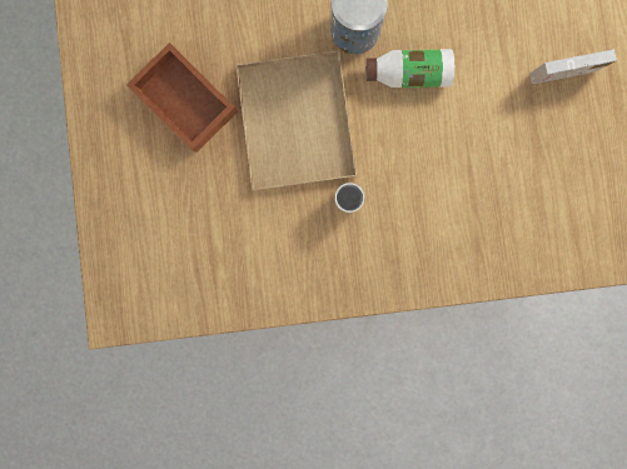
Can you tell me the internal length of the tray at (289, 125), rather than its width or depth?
approx. 6.5 inches
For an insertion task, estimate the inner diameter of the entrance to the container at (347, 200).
approx. 1.3 inches
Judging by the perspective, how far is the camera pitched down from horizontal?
approx. 88 deg
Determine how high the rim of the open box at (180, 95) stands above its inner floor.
approx. 1.1 inches
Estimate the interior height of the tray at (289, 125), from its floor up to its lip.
approx. 0.6 inches
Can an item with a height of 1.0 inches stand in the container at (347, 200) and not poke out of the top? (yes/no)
yes
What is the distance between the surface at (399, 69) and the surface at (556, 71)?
approx. 7.6 inches
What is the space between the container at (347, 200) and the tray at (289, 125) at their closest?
approx. 0.4 inches
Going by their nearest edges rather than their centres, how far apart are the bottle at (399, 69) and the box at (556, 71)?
approx. 4.3 inches
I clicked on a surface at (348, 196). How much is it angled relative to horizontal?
approx. 1 deg
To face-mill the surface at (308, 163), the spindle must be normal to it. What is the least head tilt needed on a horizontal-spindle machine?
approx. 90 deg
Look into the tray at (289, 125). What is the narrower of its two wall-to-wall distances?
approx. 5.3 inches
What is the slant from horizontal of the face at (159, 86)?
approx. 0 deg
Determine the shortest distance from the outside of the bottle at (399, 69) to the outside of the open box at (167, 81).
approx. 6.9 inches
